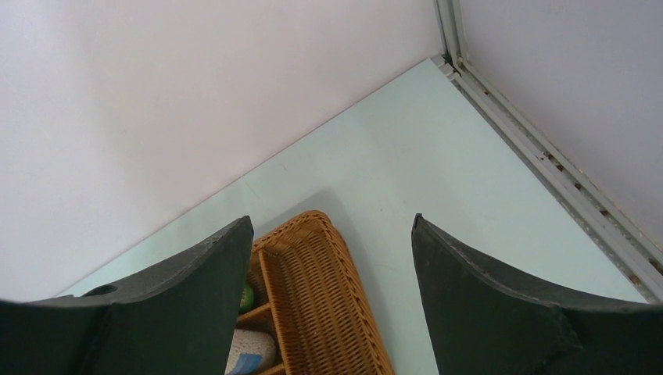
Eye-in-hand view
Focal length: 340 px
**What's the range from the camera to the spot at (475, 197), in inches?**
About 19.0 inches from the camera.

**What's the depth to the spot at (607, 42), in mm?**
About 305 millimeters from the camera.

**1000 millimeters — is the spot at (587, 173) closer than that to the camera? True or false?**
true

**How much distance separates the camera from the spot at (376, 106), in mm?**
Close to 632 millimeters.

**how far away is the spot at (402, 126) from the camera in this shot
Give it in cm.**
Somewhere near 58.8 centimeters.

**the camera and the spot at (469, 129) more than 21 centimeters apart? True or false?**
true

